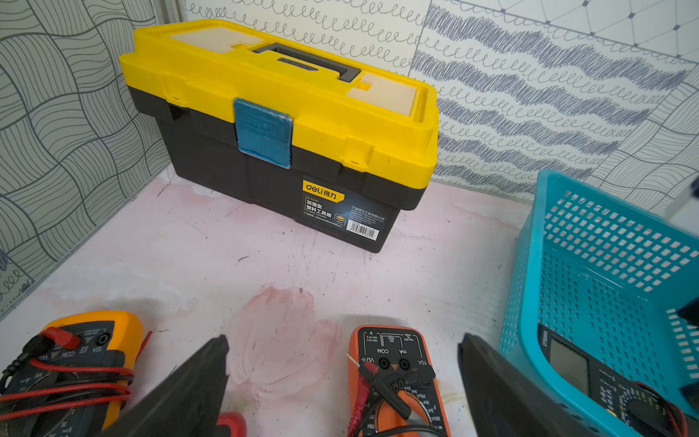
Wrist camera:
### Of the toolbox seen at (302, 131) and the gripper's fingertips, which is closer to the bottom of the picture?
the gripper's fingertips

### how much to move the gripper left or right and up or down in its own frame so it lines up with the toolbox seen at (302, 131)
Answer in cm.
left: 4.2 cm and up: 4.5 cm

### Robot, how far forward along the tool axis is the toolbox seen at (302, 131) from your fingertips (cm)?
18.9 cm

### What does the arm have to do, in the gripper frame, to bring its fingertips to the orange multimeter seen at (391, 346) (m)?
right: 0.045 m, down: 0.124 m and forward: 0.091 m

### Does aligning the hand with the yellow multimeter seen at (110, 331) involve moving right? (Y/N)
N

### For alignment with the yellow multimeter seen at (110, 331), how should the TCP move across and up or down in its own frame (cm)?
left: 18.3 cm and down: 7.6 cm

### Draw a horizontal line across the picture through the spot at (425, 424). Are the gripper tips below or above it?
above

